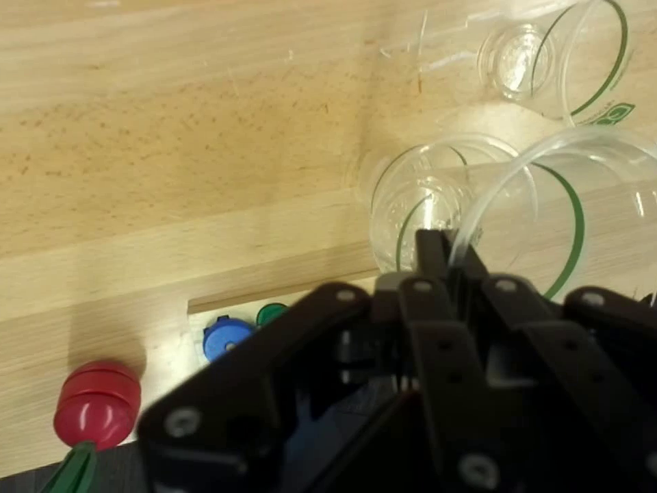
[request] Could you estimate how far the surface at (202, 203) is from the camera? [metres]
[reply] 0.341
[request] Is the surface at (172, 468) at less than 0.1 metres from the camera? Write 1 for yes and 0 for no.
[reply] 1
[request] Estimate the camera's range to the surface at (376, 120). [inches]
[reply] 13.6
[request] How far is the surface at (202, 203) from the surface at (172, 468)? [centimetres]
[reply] 27.8
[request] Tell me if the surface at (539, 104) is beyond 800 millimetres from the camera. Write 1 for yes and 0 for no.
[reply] 0
